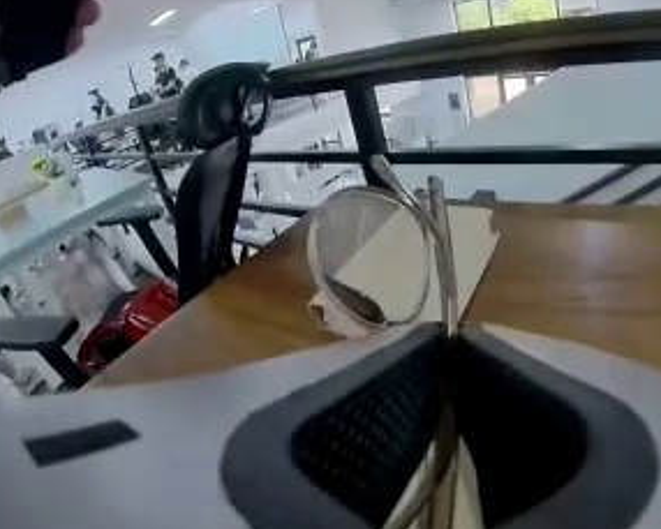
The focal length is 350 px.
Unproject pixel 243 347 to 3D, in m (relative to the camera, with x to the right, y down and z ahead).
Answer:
(-0.106, 0.101, 0.460)

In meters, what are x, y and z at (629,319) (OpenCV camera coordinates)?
(0.279, 0.077, 0.270)

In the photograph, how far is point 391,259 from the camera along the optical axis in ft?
1.41

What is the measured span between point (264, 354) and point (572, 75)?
1925 mm

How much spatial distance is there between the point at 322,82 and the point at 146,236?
80.5 centimetres

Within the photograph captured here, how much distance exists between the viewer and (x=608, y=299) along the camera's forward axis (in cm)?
29.9

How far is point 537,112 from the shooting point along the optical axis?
1573 mm

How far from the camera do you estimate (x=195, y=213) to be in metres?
0.59

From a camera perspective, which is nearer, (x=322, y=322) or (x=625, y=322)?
(x=625, y=322)

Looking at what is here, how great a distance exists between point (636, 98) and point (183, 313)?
2021 mm

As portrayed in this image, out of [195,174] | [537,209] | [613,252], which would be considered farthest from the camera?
[195,174]

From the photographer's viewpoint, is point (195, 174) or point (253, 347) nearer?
point (253, 347)

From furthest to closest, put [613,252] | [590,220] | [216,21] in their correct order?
[216,21] → [590,220] → [613,252]

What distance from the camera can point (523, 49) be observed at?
1.283 feet

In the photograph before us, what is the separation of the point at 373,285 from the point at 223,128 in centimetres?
46.9

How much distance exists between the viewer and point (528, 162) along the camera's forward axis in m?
0.54

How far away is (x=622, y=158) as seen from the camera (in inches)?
15.95

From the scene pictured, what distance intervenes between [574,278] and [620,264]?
0.206 ft

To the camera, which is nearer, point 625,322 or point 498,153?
point 625,322

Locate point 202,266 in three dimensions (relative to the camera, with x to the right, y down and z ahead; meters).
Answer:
(-0.237, 0.010, 0.691)

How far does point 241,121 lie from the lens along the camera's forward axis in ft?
2.35

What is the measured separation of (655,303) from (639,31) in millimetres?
370

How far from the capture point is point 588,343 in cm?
27.8
